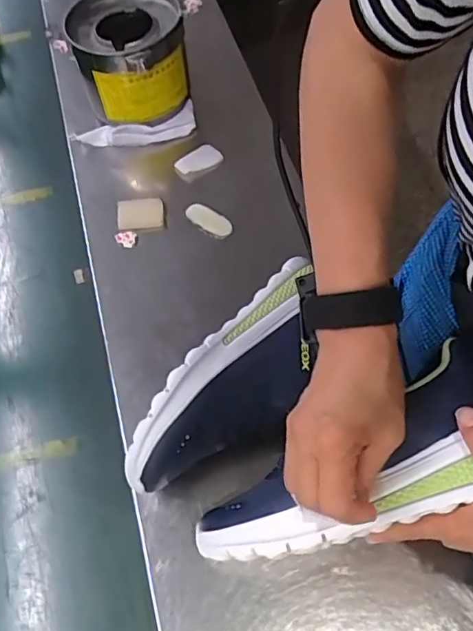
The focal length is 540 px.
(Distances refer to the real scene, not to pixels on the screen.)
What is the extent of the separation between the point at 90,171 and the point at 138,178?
6.1 centimetres

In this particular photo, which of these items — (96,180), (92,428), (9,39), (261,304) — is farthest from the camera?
(9,39)

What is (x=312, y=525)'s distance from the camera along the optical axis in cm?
35.6

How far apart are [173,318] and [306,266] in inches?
6.73

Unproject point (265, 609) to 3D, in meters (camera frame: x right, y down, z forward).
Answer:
(0.024, 0.239, 0.436)

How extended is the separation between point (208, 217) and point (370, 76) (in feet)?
1.097

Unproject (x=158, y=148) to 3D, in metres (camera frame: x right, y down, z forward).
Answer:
(-0.102, -0.219, 0.707)

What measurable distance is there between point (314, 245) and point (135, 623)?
36.2cm

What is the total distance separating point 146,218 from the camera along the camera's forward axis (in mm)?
638

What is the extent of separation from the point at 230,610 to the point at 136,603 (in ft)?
0.299

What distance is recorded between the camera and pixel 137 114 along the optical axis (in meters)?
0.682

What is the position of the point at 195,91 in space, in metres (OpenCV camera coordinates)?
(-0.054, -0.295, 0.710)

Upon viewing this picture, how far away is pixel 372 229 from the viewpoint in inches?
13.12

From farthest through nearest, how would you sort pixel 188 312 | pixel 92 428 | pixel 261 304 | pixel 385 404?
1. pixel 188 312
2. pixel 92 428
3. pixel 261 304
4. pixel 385 404

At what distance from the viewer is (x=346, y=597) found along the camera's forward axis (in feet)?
1.443

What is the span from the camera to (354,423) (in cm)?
30.6

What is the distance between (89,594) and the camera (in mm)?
472

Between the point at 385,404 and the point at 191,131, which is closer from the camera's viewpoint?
the point at 385,404

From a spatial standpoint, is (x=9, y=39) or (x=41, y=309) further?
(x=9, y=39)

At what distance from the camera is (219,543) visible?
0.390 metres

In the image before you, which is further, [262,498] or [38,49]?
[38,49]

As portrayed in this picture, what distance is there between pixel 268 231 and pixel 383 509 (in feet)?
1.117

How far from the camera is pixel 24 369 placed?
22.40 inches
